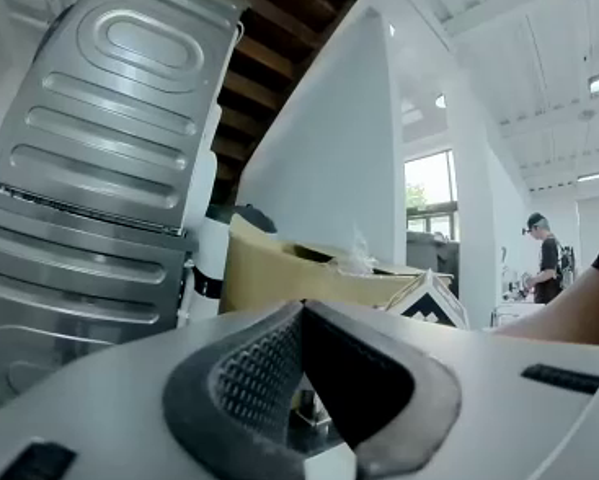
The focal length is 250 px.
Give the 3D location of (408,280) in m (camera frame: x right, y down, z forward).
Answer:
(0.275, 0.108, 0.609)

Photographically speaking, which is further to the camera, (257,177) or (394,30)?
(257,177)

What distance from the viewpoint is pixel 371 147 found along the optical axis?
3.752 feet

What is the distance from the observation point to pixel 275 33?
122.8 centimetres

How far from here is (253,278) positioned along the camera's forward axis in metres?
0.662

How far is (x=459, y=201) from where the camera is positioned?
153.7 centimetres

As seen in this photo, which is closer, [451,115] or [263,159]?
[451,115]

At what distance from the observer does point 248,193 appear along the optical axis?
2.253 m

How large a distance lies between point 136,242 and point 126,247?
0.024 m

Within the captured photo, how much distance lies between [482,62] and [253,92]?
205.5 centimetres

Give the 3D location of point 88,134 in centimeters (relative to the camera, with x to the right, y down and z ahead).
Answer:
(-46.5, -20.7, 40.5)

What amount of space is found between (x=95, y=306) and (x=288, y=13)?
181.1 cm

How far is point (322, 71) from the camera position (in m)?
1.550

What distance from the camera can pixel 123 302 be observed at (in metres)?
0.481

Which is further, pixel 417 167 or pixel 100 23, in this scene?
pixel 417 167

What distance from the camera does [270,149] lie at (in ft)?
6.648

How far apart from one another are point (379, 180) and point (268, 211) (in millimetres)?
1014

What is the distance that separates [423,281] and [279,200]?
1614 millimetres

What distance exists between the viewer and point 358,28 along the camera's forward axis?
1.259 m

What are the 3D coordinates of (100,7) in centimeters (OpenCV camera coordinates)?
(-52.5, -56.3, 34.1)

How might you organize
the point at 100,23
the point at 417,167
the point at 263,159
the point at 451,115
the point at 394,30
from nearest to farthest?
the point at 100,23, the point at 394,30, the point at 451,115, the point at 263,159, the point at 417,167

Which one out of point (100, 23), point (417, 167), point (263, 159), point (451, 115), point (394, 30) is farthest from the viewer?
point (417, 167)

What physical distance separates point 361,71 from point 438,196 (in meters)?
3.842
